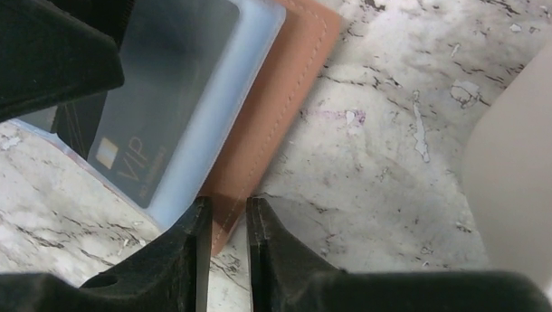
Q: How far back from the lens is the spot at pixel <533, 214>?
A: 2.6 in
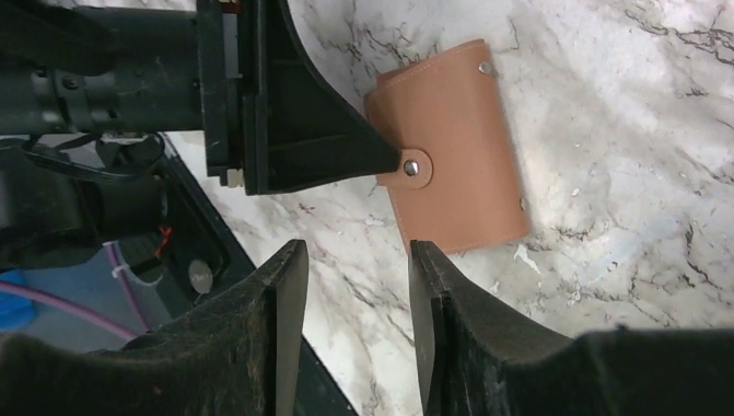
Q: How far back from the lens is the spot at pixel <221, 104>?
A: 8.0 in
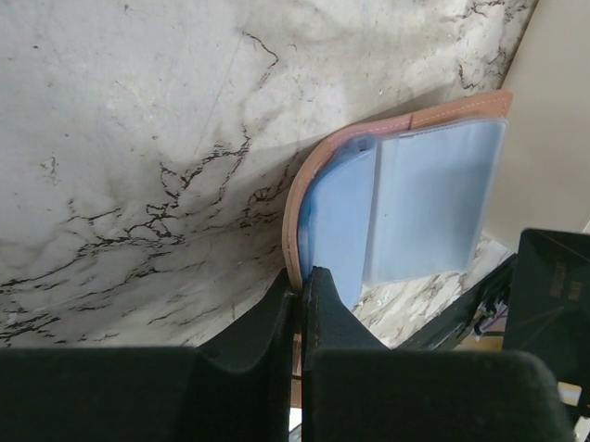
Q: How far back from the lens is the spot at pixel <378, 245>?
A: 7.8 in
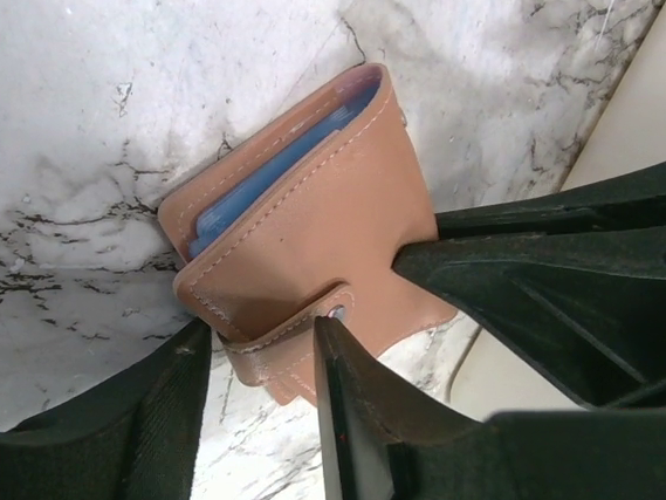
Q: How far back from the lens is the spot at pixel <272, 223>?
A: 5.0 in
